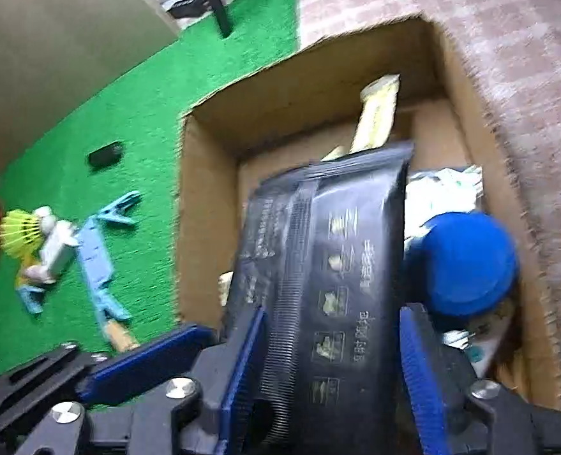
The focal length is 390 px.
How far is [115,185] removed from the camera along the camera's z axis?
37.4 centimetres

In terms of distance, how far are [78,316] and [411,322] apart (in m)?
0.35

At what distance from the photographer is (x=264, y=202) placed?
163mm

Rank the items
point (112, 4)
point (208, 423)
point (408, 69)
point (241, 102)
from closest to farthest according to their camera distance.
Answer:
1. point (208, 423)
2. point (408, 69)
3. point (241, 102)
4. point (112, 4)

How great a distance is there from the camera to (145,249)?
0.32 metres

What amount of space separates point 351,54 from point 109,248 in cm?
27.5

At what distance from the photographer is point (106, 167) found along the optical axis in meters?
0.39

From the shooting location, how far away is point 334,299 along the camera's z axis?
128mm

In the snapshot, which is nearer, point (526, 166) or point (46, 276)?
point (526, 166)

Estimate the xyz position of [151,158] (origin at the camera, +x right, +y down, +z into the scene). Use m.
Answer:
(-0.123, -0.063, 0.353)

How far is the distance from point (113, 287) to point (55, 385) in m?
0.22

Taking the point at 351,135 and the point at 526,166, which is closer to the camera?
the point at 526,166

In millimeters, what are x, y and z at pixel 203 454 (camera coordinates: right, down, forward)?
(-16, 44, 67)

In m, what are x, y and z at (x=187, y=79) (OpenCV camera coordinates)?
(-0.096, -0.146, 0.365)

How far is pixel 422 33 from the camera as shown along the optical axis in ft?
0.63

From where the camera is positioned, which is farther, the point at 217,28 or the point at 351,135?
the point at 217,28

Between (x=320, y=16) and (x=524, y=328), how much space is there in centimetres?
28.6

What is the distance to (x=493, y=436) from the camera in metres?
0.06

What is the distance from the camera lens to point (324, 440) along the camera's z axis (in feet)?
0.36

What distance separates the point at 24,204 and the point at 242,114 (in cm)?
44.9

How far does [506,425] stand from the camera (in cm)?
6.1

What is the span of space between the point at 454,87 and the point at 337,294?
0.452 ft

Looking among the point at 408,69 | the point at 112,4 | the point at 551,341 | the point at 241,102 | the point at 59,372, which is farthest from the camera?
the point at 112,4
